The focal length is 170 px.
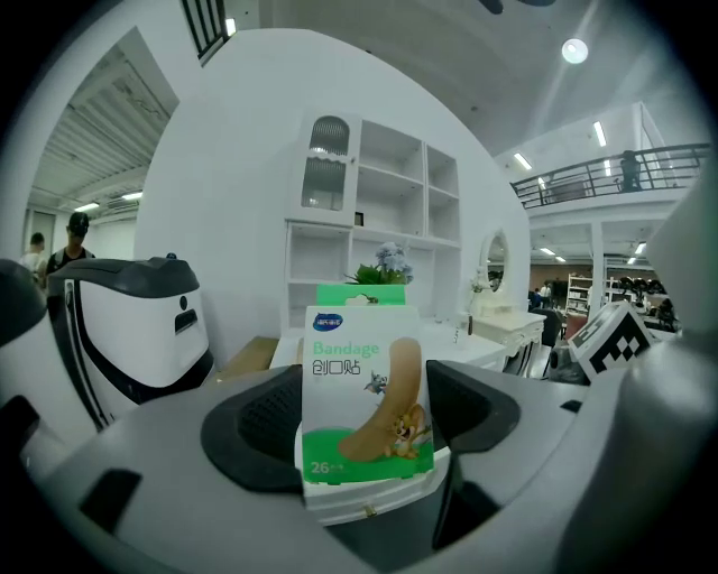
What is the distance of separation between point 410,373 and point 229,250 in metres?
1.057

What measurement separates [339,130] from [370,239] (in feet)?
2.001

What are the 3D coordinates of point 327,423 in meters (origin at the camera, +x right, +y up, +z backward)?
(-0.016, -0.068, -0.069)

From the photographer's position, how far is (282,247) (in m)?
0.664

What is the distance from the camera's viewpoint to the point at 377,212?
1.034 m

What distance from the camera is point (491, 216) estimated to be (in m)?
1.444

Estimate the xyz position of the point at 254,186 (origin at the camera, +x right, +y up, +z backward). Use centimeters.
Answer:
(-60.9, 56.1, -79.6)

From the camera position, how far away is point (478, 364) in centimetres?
59.6

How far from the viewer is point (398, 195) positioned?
101.8 cm

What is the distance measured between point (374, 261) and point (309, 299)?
1.514ft

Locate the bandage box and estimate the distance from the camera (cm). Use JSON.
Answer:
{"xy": [365, 403], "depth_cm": 7.3}

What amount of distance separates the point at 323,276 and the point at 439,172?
1.129m

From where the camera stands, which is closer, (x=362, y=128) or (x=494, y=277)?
(x=362, y=128)

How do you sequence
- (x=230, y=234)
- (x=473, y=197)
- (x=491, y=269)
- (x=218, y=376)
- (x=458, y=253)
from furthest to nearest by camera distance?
(x=491, y=269)
(x=473, y=197)
(x=458, y=253)
(x=230, y=234)
(x=218, y=376)

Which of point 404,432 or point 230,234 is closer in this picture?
point 404,432

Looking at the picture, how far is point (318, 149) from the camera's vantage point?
653 millimetres

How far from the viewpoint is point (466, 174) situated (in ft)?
4.203

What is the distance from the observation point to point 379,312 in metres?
0.096
